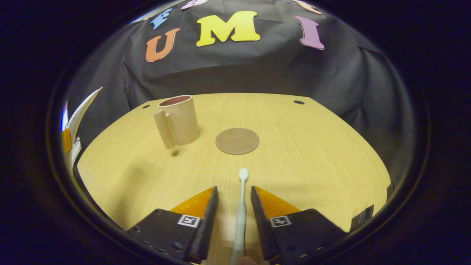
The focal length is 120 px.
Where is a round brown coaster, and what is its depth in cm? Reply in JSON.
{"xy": [237, 141], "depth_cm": 24.2}
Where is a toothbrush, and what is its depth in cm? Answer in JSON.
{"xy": [241, 212], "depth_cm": 11.2}
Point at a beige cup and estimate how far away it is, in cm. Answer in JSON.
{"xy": [175, 120], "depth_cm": 19.3}
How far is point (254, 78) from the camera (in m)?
0.545
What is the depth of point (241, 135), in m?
0.261
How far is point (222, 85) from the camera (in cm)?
59.9
